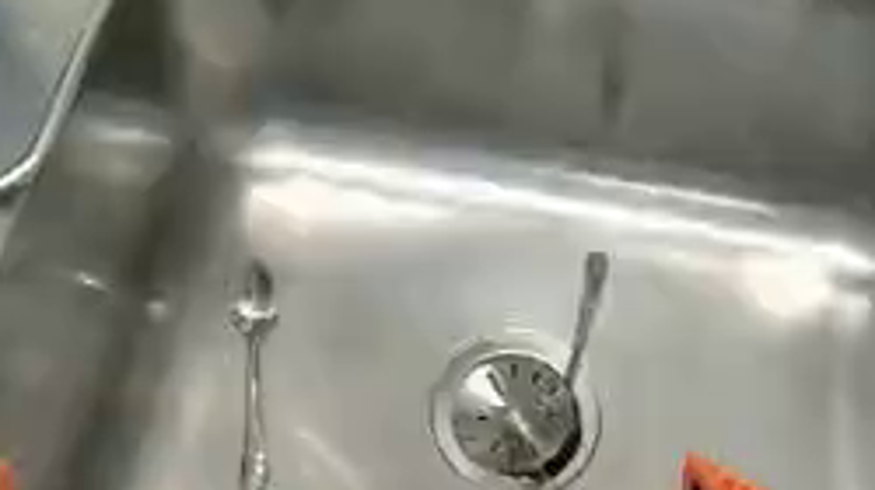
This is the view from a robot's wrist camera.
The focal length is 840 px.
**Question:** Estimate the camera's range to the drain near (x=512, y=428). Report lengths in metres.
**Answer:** 0.556 m

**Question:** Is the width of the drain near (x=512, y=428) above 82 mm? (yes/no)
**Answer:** yes

